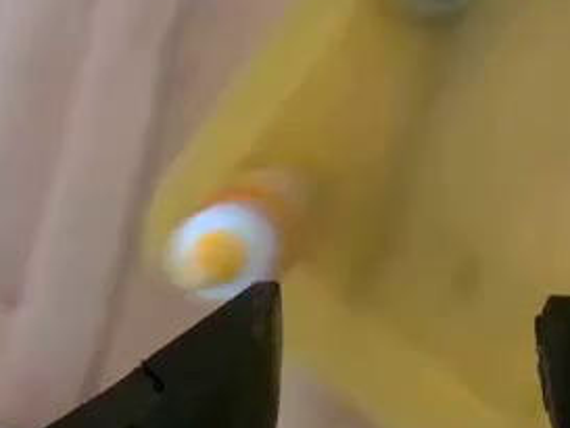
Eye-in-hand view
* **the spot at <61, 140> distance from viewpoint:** 11.7 in
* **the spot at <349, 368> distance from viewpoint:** 11.6 in
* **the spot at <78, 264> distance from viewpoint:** 12.0 in
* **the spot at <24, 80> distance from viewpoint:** 11.6 in
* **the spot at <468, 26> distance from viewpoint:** 10.5 in
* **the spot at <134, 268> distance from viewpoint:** 11.9 in
